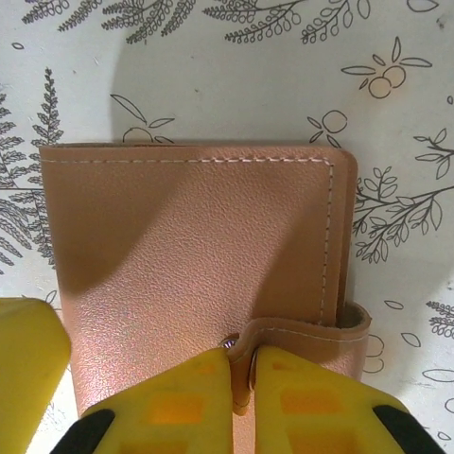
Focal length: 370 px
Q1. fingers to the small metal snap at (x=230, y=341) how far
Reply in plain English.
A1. The gap is 7 millimetres.

